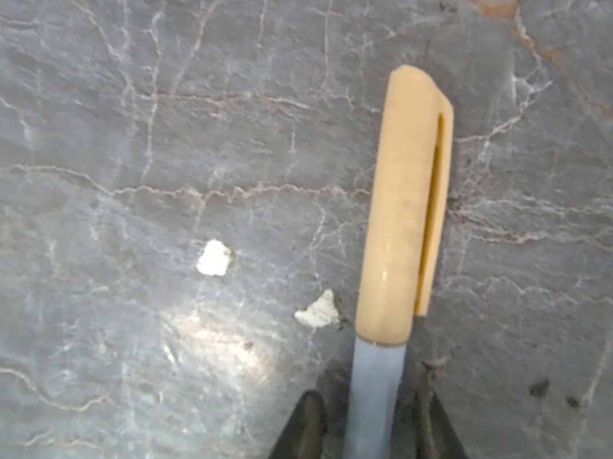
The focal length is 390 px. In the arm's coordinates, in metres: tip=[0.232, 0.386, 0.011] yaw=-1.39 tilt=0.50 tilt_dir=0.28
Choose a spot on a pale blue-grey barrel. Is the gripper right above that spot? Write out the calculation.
Pale blue-grey barrel: pixel (368, 428)
Where the gripper would land: (363, 417)
Offset right in the picture ≈ 0.003 m
Offset up in the picture ≈ 0.003 m
Picture right, in the arm's axes = (cos(yaw), sin(yaw)) = (cos(-1.39), sin(-1.39)) = (0.180, -0.984)
Picture up, in the arm's axes = (-sin(yaw), cos(yaw)) = (0.984, 0.180)
Move = offset right × picture right + offset up × picture up = 0.003 × (0.180, -0.984) + 0.003 × (0.984, 0.180) = (0.003, -0.002) m
New position = tip + move = (0.232, 0.386) + (0.003, -0.002) = (0.235, 0.384) m
Distance to move = √(0.003² + (-0.002)²) = 0.004 m
Lined up (within 0.02 m)? 0.004 < 0.02, so yes
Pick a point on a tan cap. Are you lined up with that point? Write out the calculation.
Tan cap: pixel (402, 200)
Where the gripper would land: (363, 417)
Offset right in the picture ≈ 0.009 m
Offset up in the picture ≈ 0.049 m
Picture right, in the arm's axes = (cos(yaw), sin(yaw)) = (cos(-1.39), sin(-1.39)) = (0.180, -0.984)
Picture up, in the arm's axes = (-sin(yaw), cos(yaw)) = (0.984, 0.180)
Move = offset right × picture right + offset up × picture up = 0.009 × (0.180, -0.984) + 0.049 × (0.984, 0.180) = (0.050, 0.000) m
New position = tip + move = (0.232, 0.386) + (0.050, 0.000) = (0.282, 0.386) m
Distance to move = √(0.050² + 0.000²) = 0.050 m
Lined up (within 0.02 m)? 0.050 ≥ 0.02, so no
